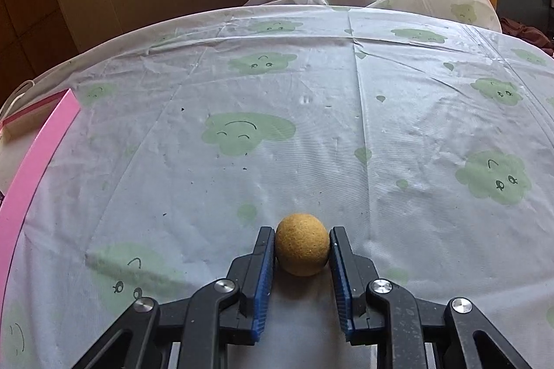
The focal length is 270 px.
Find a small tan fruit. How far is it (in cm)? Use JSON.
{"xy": [302, 244], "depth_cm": 10.6}
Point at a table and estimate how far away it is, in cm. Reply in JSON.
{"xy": [390, 131], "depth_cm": 17.6}
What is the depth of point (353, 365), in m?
0.09
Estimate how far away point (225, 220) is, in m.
0.14
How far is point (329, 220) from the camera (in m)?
0.14
